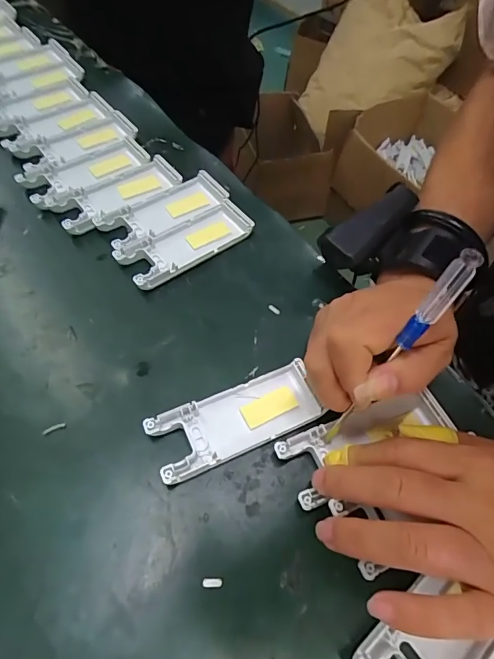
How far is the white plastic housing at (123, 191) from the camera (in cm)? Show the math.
Edge pixels: (66, 231), (175, 169)
Real size ≈ 10.4 cm
Size in the image = sqrt((175 - 66)^2 + (231 - 169)^2) = 125 px
Focal length ≈ 420 px
Depth = focal length * real size / size in the image = 420 * 10.4 / 125 = 34.9 cm
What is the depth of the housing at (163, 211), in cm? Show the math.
Edge pixels: (122, 241), (222, 187)
Real size ≈ 9.2 cm
Size in the image = sqrt((222 - 122)^2 + (241 - 187)^2) = 114 px
Depth = focal length * real size / size in the image = 420 * 9.2 / 114 = 33.9 cm
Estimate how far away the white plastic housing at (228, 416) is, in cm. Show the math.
Edge pixels: (160, 475), (324, 409)
Real size ≈ 10.7 cm
Size in the image = sqrt((324 - 160)^2 + (475 - 409)^2) = 177 px
Depth = focal length * real size / size in the image = 420 * 10.7 / 177 = 25.4 cm
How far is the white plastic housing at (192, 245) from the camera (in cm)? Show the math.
Edge pixels: (122, 265), (245, 214)
Real size ≈ 10.3 cm
Size in the image = sqrt((245 - 122)^2 + (265 - 214)^2) = 133 px
Depth = focal length * real size / size in the image = 420 * 10.3 / 133 = 32.5 cm
